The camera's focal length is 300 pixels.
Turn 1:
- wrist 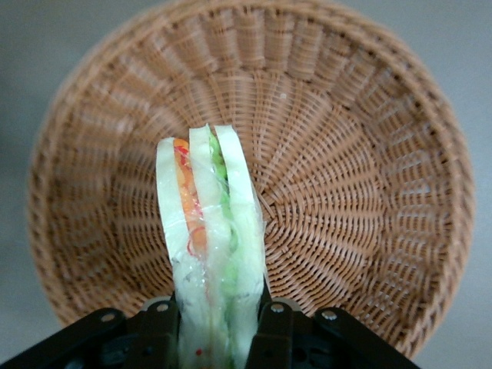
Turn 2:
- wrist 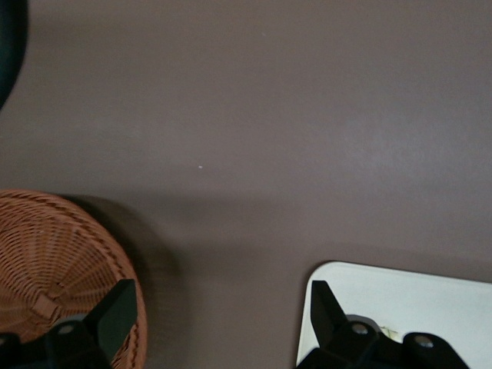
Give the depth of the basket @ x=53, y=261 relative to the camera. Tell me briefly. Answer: It's roughly 36.0 centimetres from the lens.
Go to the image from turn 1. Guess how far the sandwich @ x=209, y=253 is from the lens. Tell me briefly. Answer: About 13.4 centimetres.
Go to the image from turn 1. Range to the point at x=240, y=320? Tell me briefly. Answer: The depth is 12.3 centimetres.
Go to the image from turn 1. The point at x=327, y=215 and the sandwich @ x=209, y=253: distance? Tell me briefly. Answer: I get 12.6 centimetres.
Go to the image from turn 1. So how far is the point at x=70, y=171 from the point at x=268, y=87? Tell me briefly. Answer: Roughly 15.4 centimetres in a straight line.
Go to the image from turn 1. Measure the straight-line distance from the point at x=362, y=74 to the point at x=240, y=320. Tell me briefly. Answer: ~17.2 centimetres
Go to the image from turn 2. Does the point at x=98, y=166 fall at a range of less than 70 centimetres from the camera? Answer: Yes.
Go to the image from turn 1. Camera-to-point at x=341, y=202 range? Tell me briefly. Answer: The depth is 23.0 centimetres.
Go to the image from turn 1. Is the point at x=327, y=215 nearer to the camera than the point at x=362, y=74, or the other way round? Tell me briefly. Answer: I'd say the point at x=362, y=74.
